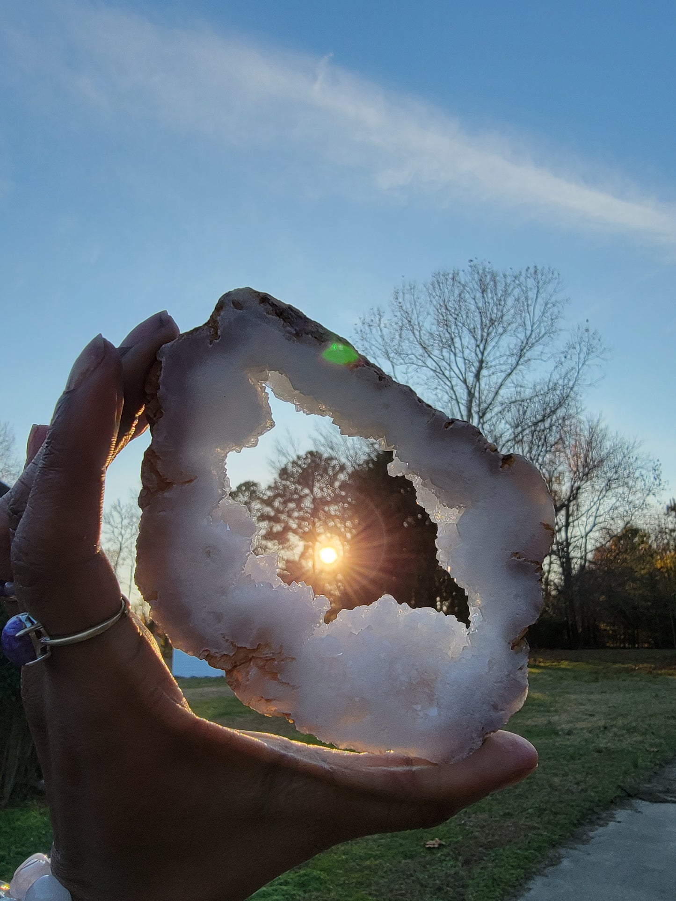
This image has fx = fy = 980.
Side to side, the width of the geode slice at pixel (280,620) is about 7.7 cm.
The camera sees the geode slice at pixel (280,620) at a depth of 20.8 cm.
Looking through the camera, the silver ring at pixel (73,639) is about 17.8 cm away.
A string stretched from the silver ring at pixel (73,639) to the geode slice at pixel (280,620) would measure 4.7 cm.
